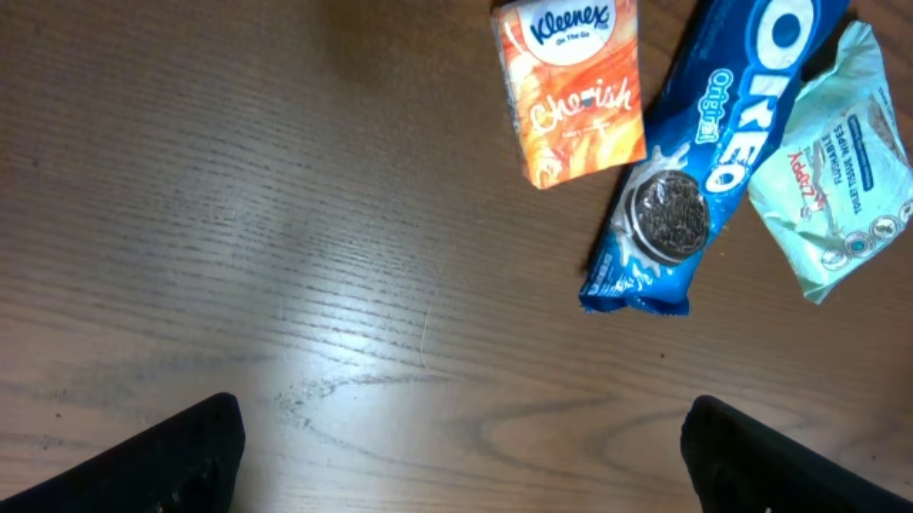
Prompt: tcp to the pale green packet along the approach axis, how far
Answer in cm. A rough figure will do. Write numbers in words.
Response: Fifteen centimetres.

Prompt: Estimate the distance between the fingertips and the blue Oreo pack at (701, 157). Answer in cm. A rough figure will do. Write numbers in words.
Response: Eighteen centimetres.

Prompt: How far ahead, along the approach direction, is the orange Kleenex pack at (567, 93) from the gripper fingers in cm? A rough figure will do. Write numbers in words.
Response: Twelve centimetres.

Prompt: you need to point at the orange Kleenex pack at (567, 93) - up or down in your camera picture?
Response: Up.

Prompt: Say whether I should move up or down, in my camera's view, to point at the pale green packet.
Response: Up.

